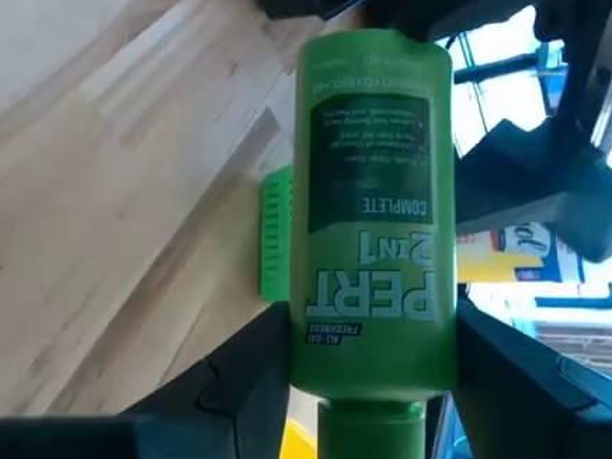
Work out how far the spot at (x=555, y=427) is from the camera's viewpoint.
Approx. 2 in.

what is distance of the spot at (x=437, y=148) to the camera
Approx. 4 in.

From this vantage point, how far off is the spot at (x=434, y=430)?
Approx. 20 in.

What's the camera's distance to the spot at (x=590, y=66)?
Approx. 6 in.

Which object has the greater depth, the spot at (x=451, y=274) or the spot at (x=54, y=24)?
The spot at (x=54, y=24).

